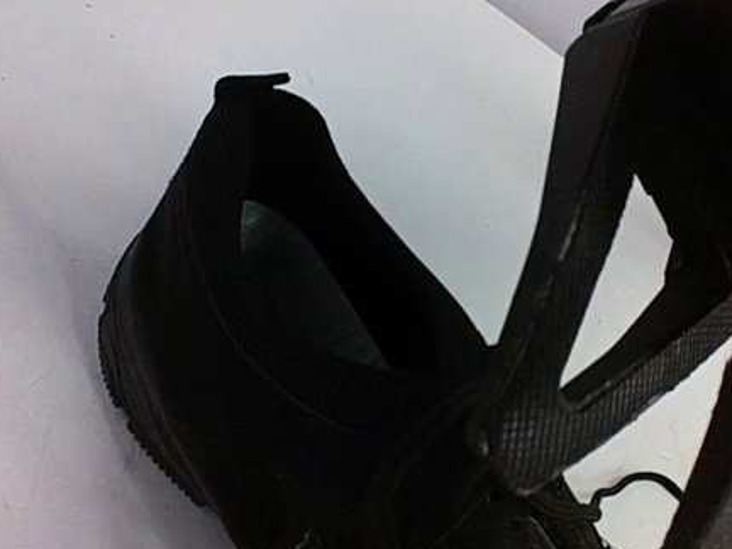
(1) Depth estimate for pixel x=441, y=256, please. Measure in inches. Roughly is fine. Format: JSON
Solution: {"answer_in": 12}
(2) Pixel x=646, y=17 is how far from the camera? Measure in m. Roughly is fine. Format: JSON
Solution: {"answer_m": 0.08}
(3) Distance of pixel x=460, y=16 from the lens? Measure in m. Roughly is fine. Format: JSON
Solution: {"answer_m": 0.56}
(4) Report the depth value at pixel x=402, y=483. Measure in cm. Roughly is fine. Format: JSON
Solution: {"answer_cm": 12}
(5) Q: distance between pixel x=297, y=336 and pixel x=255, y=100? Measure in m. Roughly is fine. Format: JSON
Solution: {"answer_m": 0.06}
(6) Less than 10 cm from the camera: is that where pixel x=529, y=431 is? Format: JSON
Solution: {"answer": true}
